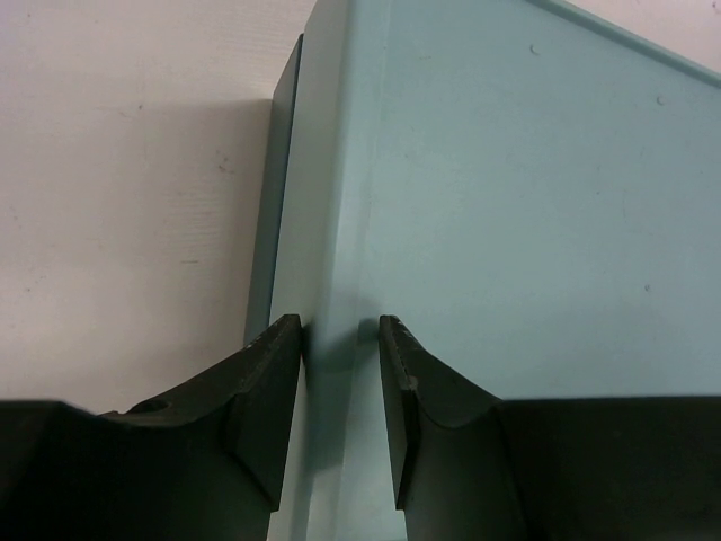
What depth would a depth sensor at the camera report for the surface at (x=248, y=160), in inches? 12.0
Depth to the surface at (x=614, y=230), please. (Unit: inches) 7.8
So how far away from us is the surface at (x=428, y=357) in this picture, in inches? 4.1
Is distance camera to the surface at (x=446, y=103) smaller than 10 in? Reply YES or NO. YES.
